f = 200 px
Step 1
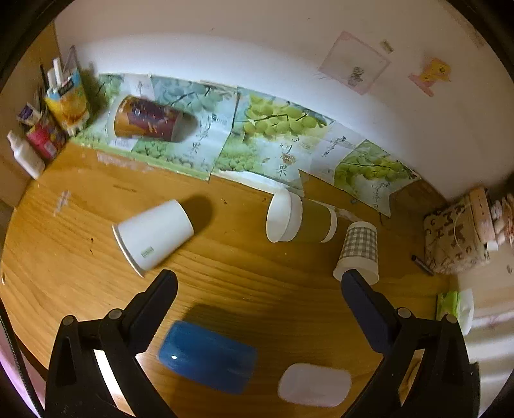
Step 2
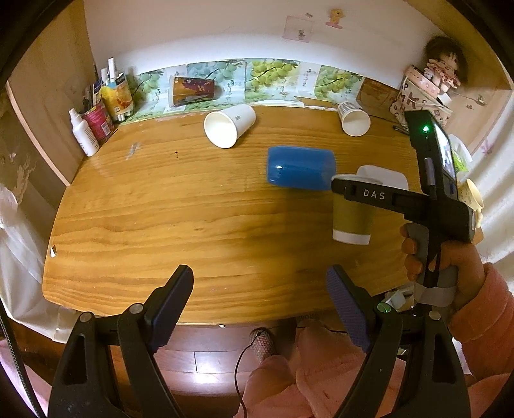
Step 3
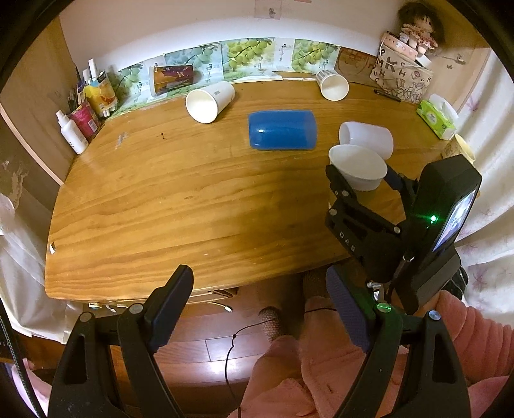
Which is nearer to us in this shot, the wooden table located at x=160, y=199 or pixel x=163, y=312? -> pixel x=163, y=312
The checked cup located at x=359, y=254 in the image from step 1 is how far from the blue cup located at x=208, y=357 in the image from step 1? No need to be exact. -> 23 cm
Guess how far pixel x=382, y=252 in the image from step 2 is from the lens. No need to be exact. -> 26 cm
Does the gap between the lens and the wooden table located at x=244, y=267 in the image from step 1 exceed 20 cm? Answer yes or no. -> yes
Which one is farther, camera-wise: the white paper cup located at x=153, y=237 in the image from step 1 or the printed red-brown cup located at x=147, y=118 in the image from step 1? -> the printed red-brown cup
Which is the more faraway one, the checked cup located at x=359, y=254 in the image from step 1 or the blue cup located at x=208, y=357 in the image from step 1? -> the checked cup
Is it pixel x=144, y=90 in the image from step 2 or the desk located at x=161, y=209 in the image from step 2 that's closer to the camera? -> the desk located at x=161, y=209 in the image from step 2
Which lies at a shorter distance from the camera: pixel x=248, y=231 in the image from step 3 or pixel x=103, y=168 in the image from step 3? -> pixel x=248, y=231 in the image from step 3
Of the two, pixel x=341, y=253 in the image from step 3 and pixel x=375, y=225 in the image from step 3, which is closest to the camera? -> pixel x=375, y=225 in the image from step 3
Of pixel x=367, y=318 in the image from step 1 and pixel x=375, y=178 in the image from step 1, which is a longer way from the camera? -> pixel x=375, y=178 in the image from step 1
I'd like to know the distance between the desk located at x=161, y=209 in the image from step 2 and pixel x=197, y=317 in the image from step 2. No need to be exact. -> 17 cm
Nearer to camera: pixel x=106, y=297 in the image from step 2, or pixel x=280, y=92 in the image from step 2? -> pixel x=106, y=297 in the image from step 2
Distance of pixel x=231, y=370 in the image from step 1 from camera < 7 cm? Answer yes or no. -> no
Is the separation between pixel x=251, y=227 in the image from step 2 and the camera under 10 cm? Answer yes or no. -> no
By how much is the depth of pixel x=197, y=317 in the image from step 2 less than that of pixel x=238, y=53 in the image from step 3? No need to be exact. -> 20 cm
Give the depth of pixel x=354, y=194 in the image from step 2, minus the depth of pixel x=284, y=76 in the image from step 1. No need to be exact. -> -5 cm
